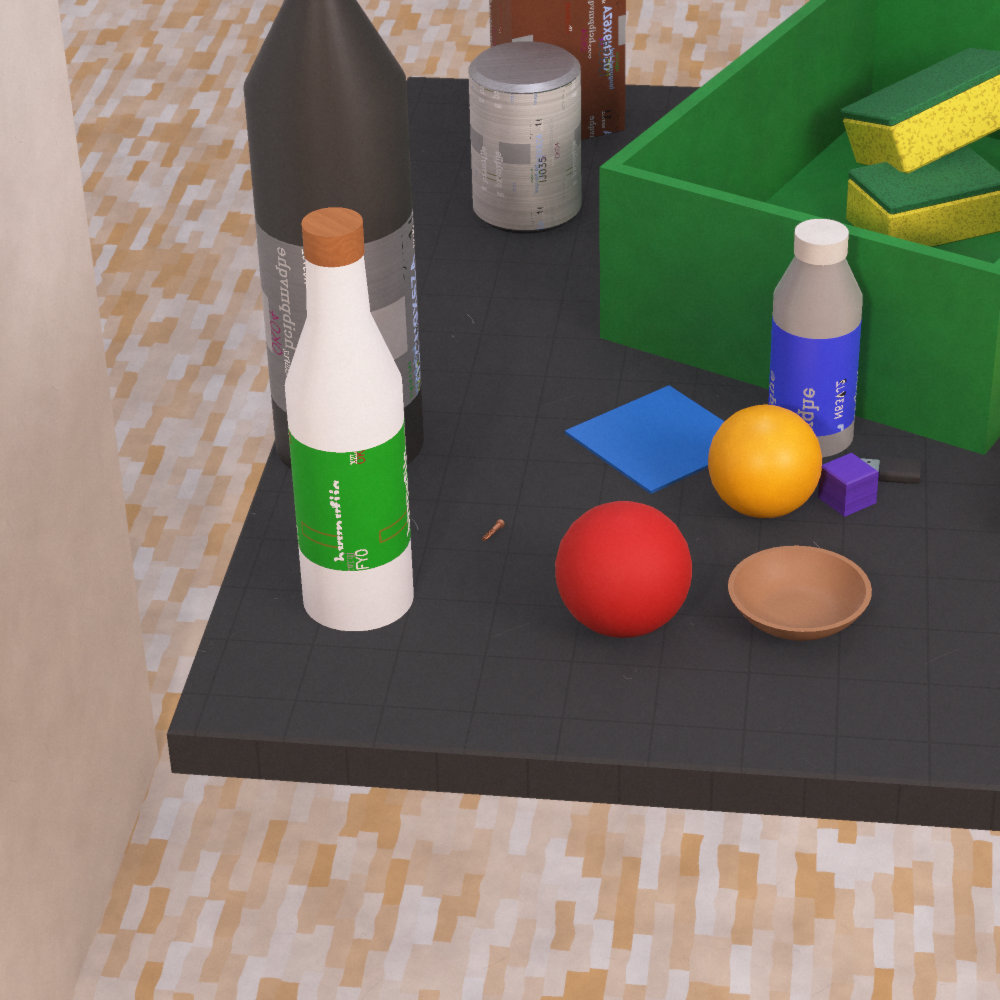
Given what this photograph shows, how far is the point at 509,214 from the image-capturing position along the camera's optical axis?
1683mm

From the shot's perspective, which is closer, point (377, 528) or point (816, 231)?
point (377, 528)

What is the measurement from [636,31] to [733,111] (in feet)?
6.747

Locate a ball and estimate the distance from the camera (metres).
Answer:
[765, 461], 1.375 metres

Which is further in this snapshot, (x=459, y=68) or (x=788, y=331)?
(x=459, y=68)

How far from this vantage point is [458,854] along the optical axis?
7.319 feet

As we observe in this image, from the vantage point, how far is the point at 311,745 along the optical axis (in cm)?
127.0

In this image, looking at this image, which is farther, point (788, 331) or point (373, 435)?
point (788, 331)

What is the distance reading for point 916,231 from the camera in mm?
1644

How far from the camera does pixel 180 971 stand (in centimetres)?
212.1

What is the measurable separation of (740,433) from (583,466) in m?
0.117

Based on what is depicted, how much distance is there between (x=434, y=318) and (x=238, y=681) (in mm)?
376

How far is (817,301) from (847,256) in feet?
0.168

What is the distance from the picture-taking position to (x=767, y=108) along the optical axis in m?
1.672

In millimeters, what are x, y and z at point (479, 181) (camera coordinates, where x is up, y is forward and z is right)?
(214, 1686, -14)

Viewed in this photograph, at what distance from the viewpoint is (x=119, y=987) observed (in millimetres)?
2108

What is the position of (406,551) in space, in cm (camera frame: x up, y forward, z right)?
(-2.7, 133.5, -5.0)

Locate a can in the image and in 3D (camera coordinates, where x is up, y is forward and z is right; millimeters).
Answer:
(525,136), at (238, 1647, 17)

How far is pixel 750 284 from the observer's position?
58.84 inches
